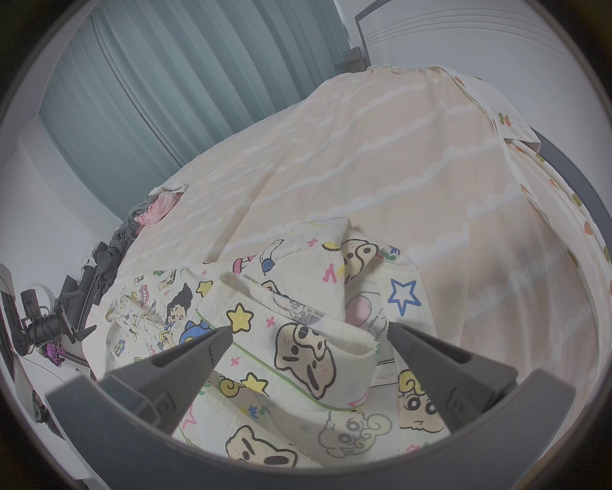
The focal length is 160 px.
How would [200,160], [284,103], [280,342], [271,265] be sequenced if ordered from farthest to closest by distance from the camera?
[284,103] → [200,160] → [271,265] → [280,342]

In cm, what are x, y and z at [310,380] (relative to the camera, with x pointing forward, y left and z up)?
(8.2, -0.3, -8.1)

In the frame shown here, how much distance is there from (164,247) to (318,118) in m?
0.461

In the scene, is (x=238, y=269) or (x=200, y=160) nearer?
(x=238, y=269)

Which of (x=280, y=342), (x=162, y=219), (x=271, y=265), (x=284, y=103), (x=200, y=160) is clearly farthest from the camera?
(x=284, y=103)

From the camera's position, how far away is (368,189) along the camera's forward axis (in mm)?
170

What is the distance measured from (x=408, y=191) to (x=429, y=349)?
14.6 centimetres

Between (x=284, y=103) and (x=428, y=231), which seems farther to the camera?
(x=284, y=103)

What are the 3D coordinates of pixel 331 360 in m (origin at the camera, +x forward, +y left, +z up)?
(0.084, -0.015, -0.067)

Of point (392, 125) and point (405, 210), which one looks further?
point (392, 125)

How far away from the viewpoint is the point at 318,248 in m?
0.111

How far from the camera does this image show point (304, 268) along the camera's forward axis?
0.372 ft

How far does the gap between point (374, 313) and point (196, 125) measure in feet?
5.634

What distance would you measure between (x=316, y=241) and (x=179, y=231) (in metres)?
0.374

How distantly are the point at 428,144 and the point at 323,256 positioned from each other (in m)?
0.185

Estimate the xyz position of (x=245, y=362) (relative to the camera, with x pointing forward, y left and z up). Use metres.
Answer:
(0.101, 0.044, -0.085)

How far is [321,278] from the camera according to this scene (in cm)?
10.7

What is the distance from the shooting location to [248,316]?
0.119 metres

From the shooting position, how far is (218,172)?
46.3cm

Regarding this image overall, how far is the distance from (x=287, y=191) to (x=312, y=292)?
166 mm

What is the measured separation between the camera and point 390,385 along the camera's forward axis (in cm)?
8.0

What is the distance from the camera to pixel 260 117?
1.103m

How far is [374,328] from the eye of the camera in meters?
0.105
